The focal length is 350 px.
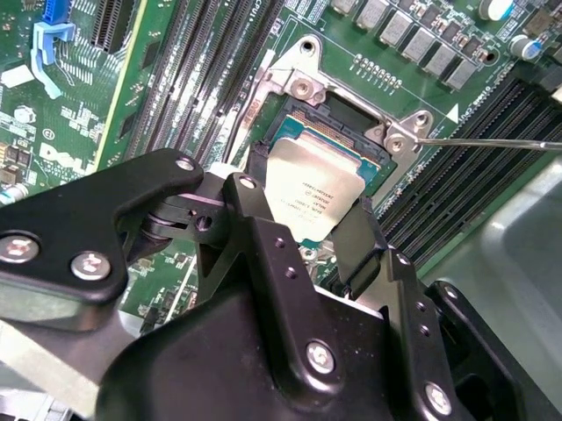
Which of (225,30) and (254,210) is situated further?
(225,30)

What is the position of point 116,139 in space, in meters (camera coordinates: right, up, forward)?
(-0.061, 0.026, 0.129)

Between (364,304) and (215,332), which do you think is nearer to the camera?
(215,332)

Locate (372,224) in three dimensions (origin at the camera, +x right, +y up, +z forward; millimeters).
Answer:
(36, -6, 136)

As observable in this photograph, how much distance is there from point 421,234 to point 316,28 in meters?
0.110

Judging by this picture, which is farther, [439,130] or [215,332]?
[439,130]

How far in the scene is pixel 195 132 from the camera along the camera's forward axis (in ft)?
0.485

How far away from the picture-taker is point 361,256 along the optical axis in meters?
0.129

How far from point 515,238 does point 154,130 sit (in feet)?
0.556

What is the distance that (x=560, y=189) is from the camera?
0.152 meters

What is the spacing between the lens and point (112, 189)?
0.081 meters

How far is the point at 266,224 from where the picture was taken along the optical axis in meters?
0.088

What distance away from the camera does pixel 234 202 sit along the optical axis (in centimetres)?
10.2

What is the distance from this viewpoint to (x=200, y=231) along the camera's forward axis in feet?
0.352

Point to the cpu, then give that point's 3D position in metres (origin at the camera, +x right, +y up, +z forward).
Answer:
(315,188), at (0.015, 0.009, 0.150)

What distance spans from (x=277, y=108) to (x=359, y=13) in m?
0.045

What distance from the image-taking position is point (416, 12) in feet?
0.399

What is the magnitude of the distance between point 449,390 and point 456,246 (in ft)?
0.409
